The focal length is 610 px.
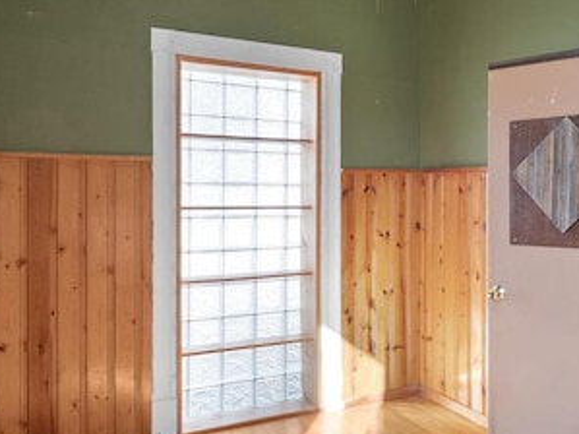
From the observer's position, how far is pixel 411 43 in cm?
418

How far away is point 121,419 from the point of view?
11.4ft

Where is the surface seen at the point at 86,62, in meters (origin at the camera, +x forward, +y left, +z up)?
(3.37, 1.04, 0.81)

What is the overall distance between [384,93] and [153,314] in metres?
2.05

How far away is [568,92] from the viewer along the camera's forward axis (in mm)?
2699

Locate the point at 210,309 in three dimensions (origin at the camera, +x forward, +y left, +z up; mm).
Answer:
(3858, 465, -565)

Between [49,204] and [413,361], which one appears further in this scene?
[413,361]

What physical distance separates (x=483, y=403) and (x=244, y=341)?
1.54 metres

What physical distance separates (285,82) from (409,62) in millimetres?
912

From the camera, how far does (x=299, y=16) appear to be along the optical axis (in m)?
3.84

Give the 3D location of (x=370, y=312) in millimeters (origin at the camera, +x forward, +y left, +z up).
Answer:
(4083, -565, -648)

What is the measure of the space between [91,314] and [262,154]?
1372mm

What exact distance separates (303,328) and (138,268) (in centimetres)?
120

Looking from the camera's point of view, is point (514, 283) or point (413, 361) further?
point (413, 361)

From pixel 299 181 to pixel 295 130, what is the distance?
0.33 metres

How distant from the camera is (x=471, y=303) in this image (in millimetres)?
3688

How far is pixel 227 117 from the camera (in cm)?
382

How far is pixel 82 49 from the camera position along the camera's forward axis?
337 cm

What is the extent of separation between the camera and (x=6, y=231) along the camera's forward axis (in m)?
3.22

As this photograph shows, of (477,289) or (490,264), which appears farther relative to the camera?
(477,289)

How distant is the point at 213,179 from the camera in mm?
3816
